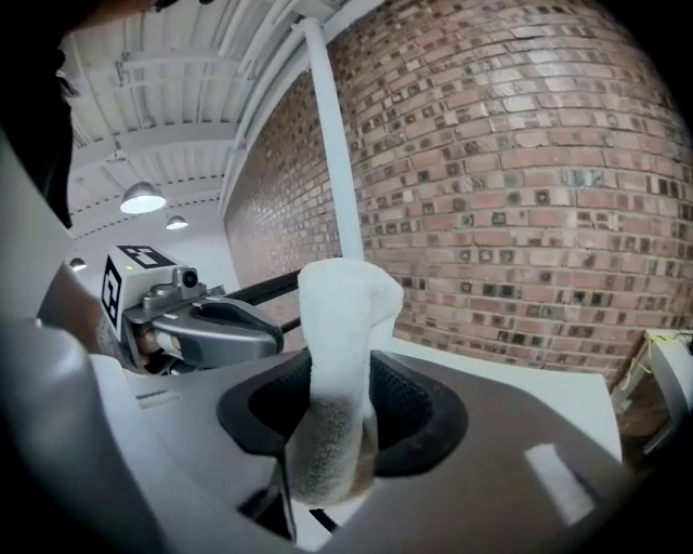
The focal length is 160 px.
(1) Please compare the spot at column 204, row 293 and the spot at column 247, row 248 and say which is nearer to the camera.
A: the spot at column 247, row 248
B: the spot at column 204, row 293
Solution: B
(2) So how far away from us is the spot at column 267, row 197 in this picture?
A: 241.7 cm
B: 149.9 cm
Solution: B
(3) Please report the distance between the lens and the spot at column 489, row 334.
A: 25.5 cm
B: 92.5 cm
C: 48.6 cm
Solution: C
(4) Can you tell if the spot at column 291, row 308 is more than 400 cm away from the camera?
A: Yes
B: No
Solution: B
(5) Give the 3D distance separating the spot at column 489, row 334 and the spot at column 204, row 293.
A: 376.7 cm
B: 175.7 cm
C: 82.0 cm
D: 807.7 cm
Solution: C
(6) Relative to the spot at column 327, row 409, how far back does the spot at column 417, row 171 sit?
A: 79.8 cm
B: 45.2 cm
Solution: B
